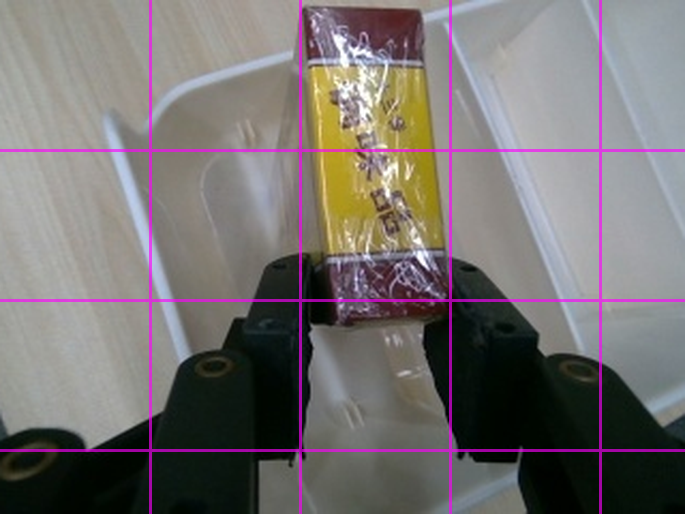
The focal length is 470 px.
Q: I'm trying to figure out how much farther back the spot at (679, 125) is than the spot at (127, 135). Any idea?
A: 104mm
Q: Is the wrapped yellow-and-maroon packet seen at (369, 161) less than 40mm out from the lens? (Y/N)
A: N
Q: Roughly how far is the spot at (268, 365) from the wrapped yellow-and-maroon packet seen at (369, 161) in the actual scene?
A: 40mm
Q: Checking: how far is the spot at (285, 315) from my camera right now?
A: 77mm
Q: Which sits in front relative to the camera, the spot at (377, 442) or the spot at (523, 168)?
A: the spot at (377, 442)
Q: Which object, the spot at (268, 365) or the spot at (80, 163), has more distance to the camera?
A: the spot at (80, 163)
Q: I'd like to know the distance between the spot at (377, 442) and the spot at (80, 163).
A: 173mm
